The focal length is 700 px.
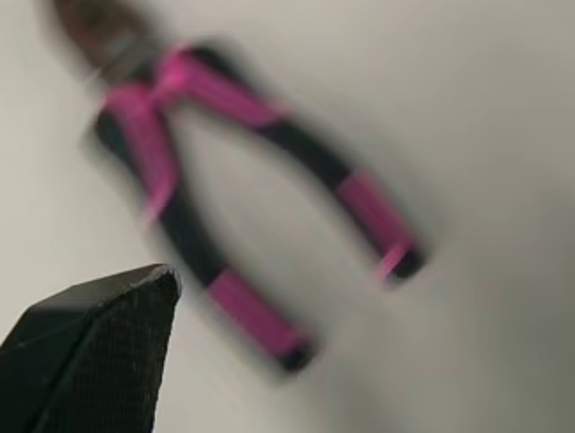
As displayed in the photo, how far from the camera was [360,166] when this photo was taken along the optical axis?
203 millimetres

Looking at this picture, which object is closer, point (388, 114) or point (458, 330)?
point (458, 330)

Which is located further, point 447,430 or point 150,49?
point 150,49

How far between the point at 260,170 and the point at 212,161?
1.5cm

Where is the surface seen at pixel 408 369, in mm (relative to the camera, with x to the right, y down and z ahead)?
(31, 39, 177)

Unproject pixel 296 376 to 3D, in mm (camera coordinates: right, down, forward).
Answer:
(3, 41, 179)

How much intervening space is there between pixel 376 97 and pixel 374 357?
8.0 cm

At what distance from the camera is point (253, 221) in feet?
0.657

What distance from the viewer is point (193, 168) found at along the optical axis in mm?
209

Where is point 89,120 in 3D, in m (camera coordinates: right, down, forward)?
(-0.060, -0.030, 0.222)

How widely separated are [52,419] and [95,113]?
0.171 m

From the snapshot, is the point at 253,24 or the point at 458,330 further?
the point at 253,24

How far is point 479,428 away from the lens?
6.55 inches

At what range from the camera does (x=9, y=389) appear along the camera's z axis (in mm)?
66

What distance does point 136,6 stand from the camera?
0.769ft

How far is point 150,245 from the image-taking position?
0.659 ft

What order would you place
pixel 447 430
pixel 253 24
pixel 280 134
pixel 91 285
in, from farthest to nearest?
pixel 253 24, pixel 280 134, pixel 447 430, pixel 91 285

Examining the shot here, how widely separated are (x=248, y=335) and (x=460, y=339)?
5.5 cm

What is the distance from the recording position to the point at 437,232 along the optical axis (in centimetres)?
19.2

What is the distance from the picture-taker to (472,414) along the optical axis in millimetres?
169

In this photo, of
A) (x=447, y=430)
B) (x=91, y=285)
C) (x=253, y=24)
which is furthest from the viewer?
(x=253, y=24)

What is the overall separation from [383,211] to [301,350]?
0.043 m
